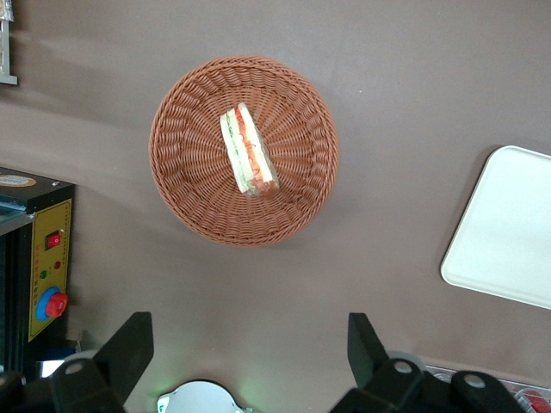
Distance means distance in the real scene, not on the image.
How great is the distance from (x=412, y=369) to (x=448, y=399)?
1.2cm

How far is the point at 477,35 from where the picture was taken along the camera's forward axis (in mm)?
515

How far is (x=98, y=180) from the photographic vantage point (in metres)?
0.59

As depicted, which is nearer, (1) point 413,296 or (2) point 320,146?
(2) point 320,146

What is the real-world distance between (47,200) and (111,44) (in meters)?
0.27

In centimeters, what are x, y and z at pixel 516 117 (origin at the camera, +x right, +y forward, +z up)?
(39.5, 54.8, 15.5)

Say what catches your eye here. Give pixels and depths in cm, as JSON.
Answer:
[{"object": "cream tray", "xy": [508, 232], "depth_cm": 60.0}, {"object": "sandwich", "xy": [248, 154], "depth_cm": 47.1}, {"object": "red button", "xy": [58, 265], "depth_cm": 58.5}, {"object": "reddish-brown wicker basket", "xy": [188, 197], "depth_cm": 56.6}]

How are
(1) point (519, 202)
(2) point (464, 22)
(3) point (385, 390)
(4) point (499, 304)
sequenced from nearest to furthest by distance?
1. (3) point (385, 390)
2. (2) point (464, 22)
3. (1) point (519, 202)
4. (4) point (499, 304)

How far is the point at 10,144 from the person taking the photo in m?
0.57

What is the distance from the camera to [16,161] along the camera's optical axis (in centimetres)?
57.8

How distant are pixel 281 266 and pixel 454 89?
0.42 m

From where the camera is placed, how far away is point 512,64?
0.53 metres

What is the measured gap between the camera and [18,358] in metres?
0.54

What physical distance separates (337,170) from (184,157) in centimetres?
26.1

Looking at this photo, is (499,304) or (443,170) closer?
(443,170)

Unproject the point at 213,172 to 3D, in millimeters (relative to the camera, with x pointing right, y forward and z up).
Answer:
(-110, 566, 65)

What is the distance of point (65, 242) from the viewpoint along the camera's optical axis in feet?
1.93

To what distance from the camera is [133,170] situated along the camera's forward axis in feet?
1.91
